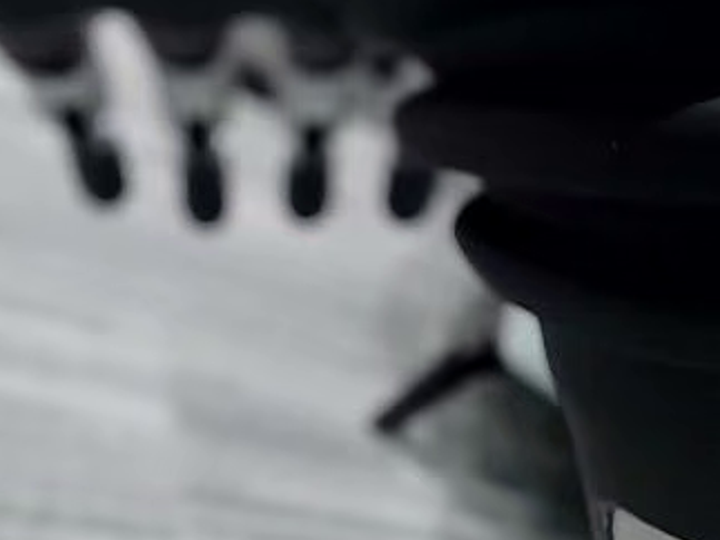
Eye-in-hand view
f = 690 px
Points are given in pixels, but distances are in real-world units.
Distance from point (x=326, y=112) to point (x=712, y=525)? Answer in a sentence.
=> The distance separating point (x=712, y=525) and point (x=326, y=112) is roughly 11.1 centimetres.
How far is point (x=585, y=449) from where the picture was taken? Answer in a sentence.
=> The distance between the lens and point (x=585, y=449) is 9.9 centimetres.
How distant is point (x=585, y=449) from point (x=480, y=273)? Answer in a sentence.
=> Between point (x=480, y=273) and point (x=585, y=449), the distance is 3.1 centimetres.
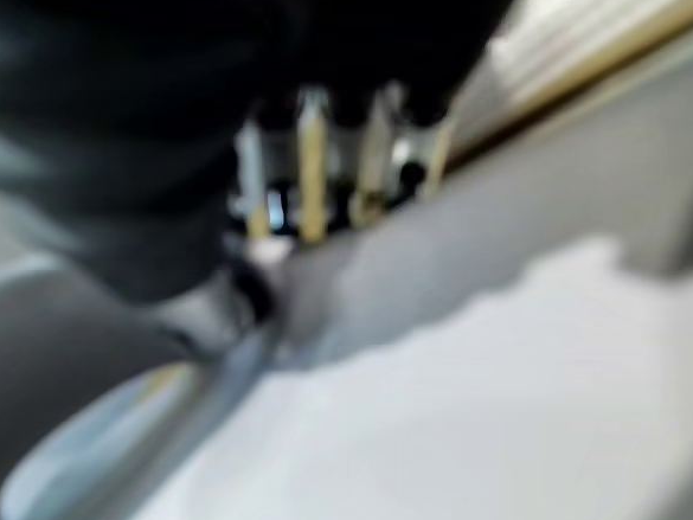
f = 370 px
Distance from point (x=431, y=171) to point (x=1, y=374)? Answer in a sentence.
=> The distance separating point (x=1, y=374) and point (x=431, y=171) is roughly 15.6 centimetres.
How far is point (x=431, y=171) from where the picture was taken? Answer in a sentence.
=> The distance between the lens and point (x=431, y=171) is 13.9 centimetres.
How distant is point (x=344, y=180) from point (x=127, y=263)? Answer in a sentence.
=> Between point (x=127, y=263) and point (x=344, y=180), the distance is 7.9 centimetres.
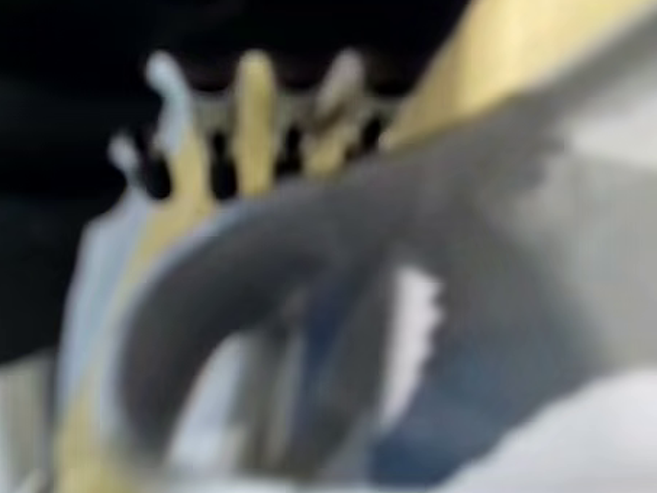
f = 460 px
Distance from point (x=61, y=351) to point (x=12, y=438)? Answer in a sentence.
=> The distance separating point (x=12, y=438) and point (x=61, y=351) is roughly 1.8 centimetres.
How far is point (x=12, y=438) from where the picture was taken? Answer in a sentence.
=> The distance between the lens and point (x=12, y=438) is 7.4 centimetres.
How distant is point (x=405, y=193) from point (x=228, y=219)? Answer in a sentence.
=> Between point (x=228, y=219) and point (x=405, y=193), the distance is 5.7 centimetres.
